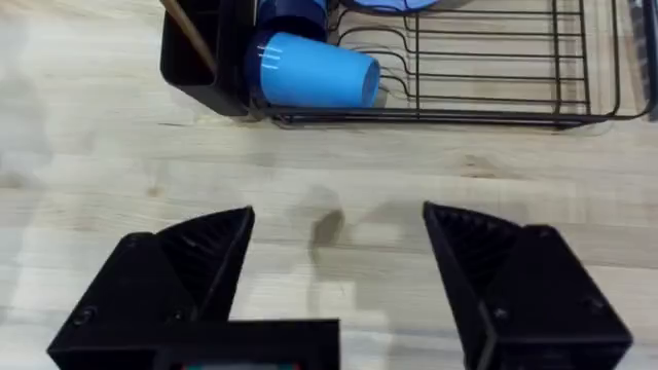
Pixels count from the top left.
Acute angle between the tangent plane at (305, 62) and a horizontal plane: 10 degrees
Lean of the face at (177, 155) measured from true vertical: 90 degrees
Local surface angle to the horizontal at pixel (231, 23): 81 degrees
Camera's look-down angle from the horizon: 82 degrees
